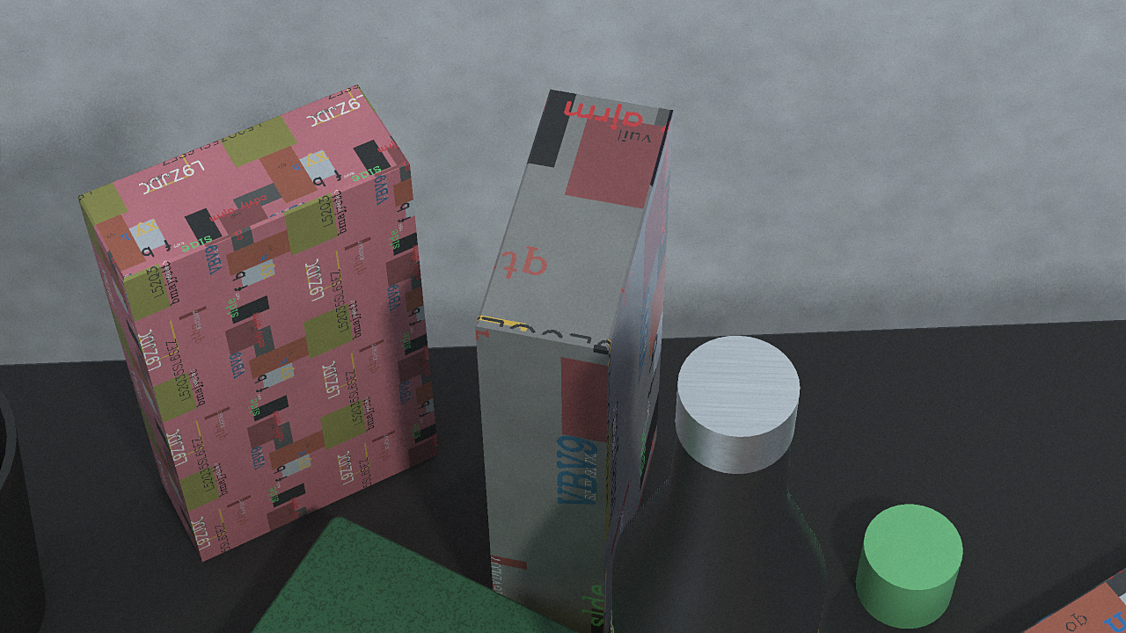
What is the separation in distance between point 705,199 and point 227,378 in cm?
60.9

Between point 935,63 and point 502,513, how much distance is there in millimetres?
579

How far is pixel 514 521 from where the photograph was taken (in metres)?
0.692

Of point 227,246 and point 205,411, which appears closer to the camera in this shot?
point 227,246

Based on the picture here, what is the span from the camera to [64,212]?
1.257 m

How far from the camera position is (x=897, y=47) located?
1175 millimetres

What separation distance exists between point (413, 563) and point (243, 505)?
6.9 cm

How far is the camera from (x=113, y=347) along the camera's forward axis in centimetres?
136.7

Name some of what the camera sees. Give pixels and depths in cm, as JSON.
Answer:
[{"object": "cylinder", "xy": [909, 566], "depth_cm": 74.0}]

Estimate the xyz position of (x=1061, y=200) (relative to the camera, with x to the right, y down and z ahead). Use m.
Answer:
(0.293, -0.068, 1.288)

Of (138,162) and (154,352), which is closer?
(154,352)

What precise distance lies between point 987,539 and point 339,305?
0.249m

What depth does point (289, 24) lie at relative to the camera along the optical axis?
1140 mm

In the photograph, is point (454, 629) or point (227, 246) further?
point (454, 629)

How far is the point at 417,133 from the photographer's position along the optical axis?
3.984 feet

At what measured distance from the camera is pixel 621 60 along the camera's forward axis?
117.3cm

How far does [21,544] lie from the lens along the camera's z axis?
70.9 centimetres

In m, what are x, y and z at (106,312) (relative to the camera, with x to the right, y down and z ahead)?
(-0.278, -0.002, 1.337)
